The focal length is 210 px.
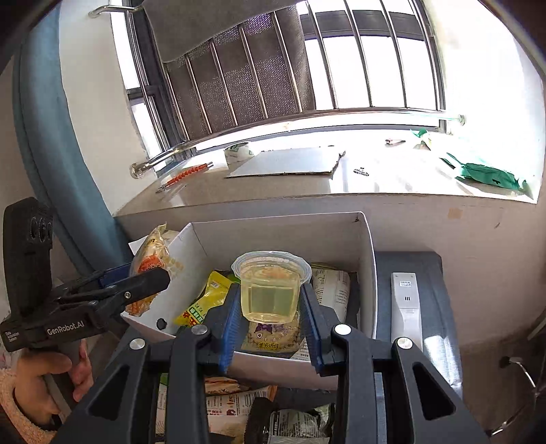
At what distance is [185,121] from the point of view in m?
0.77

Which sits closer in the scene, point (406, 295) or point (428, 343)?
point (428, 343)

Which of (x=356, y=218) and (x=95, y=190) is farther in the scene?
(x=95, y=190)

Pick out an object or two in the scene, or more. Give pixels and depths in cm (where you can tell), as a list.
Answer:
- white remote (405, 303): 23.8 cm
- clear jelly cup (269, 287)
- green bag (488, 174)
- yellow-green packet (204, 301): 30.5 cm

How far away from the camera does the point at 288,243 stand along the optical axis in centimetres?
32.4

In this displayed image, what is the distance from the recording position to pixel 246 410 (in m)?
0.16

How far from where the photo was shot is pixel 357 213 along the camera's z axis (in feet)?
0.88

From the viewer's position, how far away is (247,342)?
0.890 ft

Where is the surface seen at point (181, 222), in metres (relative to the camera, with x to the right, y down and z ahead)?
(-0.210, -0.033, 0.471)

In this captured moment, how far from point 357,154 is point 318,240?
30.1 centimetres

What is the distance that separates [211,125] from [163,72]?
36.9 cm

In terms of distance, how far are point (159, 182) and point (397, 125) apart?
973 millimetres

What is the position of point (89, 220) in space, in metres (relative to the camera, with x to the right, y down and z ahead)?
(-0.527, -0.045, 0.447)

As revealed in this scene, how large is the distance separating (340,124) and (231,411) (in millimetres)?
898

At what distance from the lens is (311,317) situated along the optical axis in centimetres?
8.5

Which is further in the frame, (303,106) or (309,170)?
(303,106)

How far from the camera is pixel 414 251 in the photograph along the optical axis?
33.2 cm

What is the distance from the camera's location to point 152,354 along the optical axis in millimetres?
62
